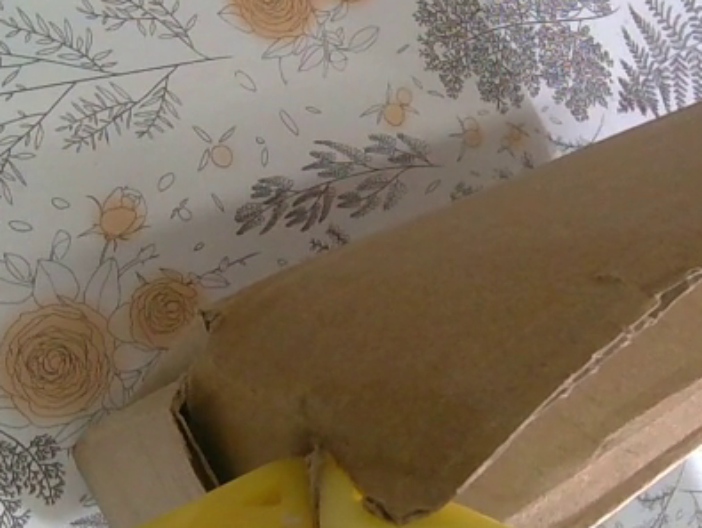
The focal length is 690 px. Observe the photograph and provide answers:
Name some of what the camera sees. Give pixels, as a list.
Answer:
- box [532,329]

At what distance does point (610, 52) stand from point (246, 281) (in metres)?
0.272

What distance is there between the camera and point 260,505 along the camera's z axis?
79 millimetres

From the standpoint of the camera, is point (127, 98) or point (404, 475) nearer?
point (404, 475)

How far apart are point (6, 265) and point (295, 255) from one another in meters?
0.111

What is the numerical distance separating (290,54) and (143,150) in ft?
0.262

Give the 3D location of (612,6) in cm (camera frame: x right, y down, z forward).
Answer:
(15.5, -15.4, 41.6)

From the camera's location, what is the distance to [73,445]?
0.763 ft

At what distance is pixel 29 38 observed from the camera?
0.766 ft

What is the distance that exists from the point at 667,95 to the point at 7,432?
411 millimetres

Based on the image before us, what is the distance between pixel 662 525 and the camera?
40.1cm

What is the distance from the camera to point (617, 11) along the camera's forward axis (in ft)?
1.374

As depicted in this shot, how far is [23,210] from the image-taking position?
0.229 metres

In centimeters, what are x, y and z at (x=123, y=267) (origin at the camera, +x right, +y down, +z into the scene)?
(-8.3, 0.1, 24.7)

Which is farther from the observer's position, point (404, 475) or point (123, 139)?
point (123, 139)

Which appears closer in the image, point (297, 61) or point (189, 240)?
point (189, 240)

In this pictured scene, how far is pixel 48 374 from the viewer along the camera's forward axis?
0.755 ft

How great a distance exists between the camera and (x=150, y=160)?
25.5 centimetres
